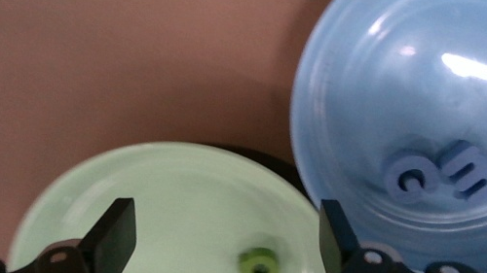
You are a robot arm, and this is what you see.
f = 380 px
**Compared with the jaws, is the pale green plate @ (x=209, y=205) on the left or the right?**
Left.

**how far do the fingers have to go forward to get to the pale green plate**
About 0.068 m.

